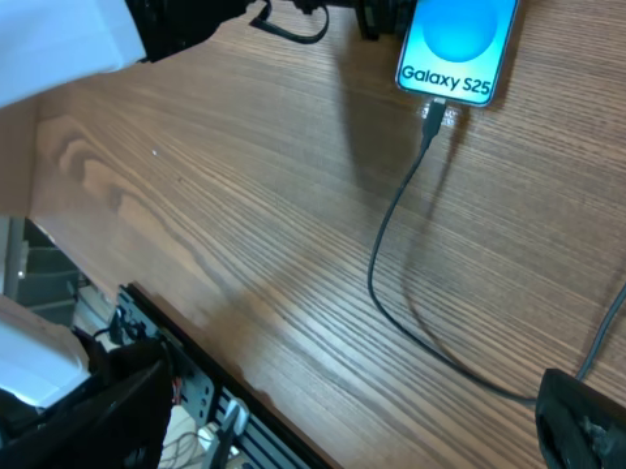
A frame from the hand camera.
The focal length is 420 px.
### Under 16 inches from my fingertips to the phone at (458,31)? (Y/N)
Y.

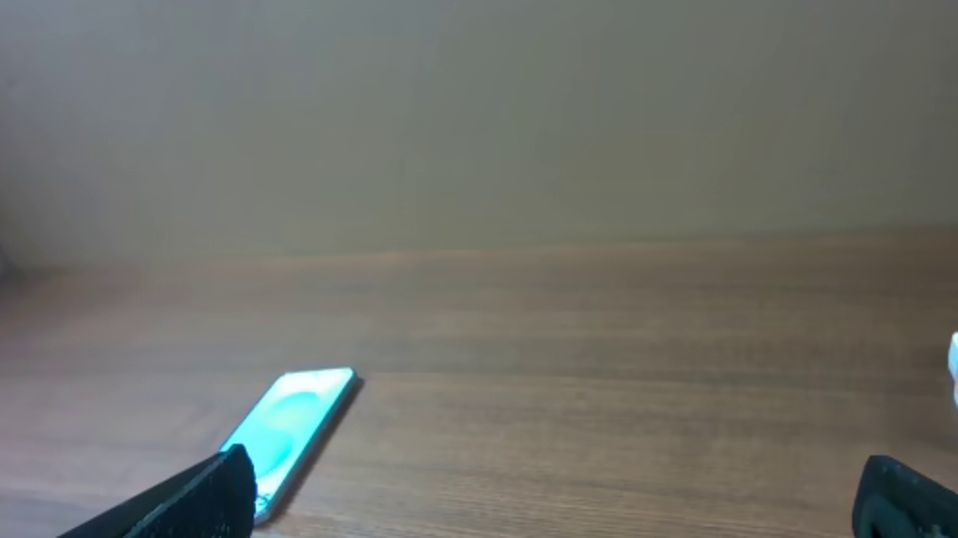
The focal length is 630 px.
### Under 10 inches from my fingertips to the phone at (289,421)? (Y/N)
N.

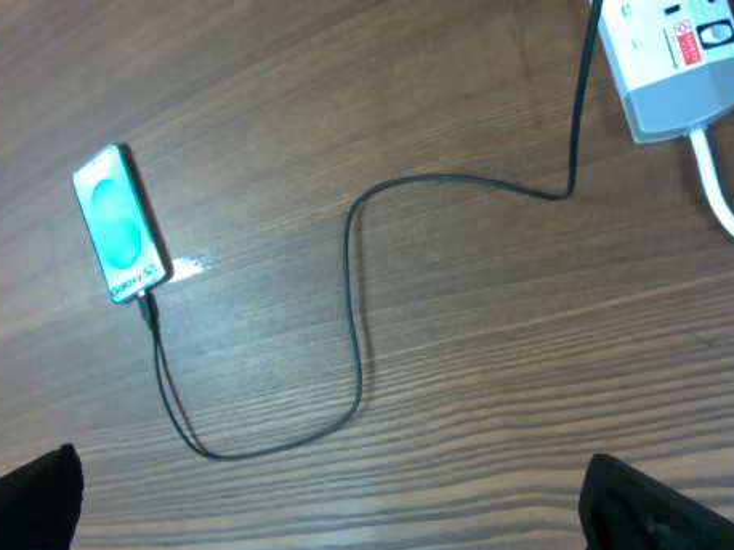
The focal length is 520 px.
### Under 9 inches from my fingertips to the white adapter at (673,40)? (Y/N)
N.

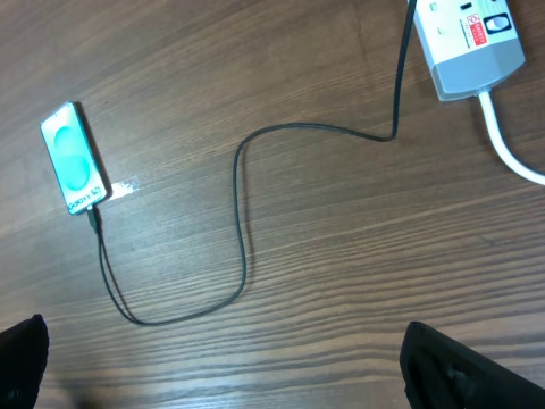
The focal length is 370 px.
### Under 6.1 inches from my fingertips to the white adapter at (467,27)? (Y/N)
N.

